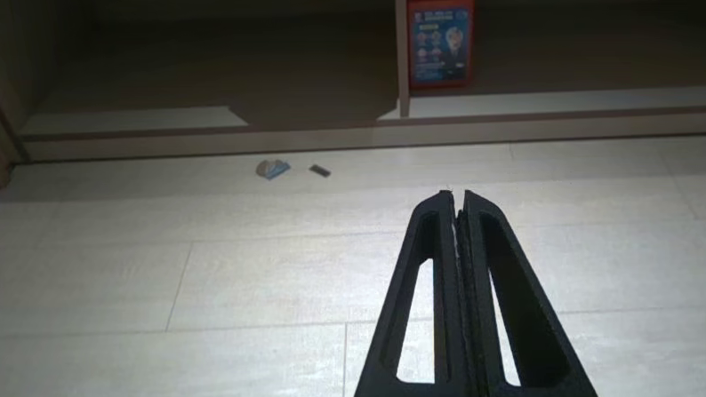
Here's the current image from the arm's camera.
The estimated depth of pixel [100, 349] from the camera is 0.911 metres.
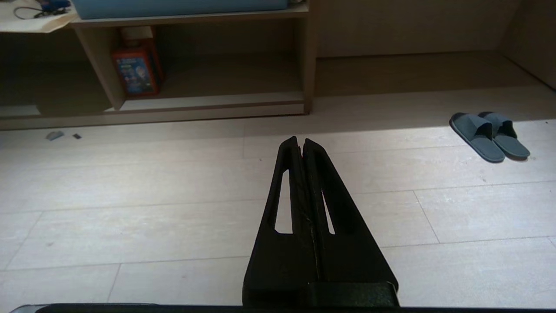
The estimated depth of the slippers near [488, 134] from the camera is 1.073 metres.
